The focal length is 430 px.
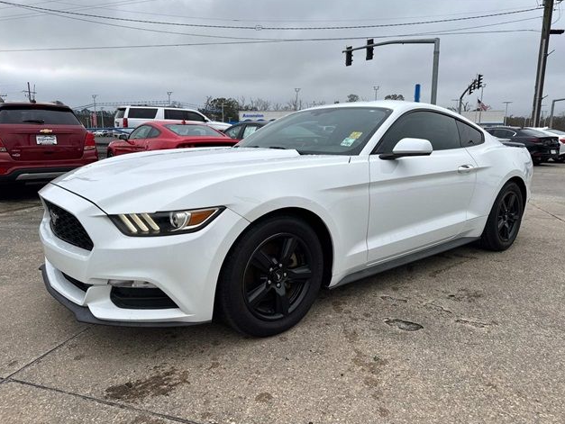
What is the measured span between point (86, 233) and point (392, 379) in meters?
1.73

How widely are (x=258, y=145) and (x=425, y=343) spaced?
2017 mm

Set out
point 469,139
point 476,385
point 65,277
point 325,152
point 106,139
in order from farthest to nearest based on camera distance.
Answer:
1. point 106,139
2. point 469,139
3. point 325,152
4. point 65,277
5. point 476,385

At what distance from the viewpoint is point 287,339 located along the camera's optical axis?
8.49 feet

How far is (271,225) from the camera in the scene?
2.43 meters

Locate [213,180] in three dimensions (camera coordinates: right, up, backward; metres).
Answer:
(-0.37, 0.17, -2.31)

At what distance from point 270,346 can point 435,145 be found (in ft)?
7.22

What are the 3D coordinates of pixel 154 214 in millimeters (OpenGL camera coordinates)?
(-632, -13, -2142)

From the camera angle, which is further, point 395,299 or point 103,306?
point 395,299

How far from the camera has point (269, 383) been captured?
2.17 m

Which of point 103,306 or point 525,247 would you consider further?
point 525,247

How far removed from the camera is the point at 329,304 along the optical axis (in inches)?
122

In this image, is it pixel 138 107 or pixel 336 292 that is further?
pixel 138 107

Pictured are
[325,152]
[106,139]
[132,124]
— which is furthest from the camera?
[132,124]

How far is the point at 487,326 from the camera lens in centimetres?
278

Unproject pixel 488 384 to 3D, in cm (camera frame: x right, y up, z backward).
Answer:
(103, -86, -216)

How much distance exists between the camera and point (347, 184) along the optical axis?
9.09ft

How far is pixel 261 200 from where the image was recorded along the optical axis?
2.36 metres

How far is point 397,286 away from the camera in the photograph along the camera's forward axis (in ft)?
11.3

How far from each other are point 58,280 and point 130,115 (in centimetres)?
1928

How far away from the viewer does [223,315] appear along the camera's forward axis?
2.41 m

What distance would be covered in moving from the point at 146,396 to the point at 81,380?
15.4 inches

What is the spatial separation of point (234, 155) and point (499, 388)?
206cm
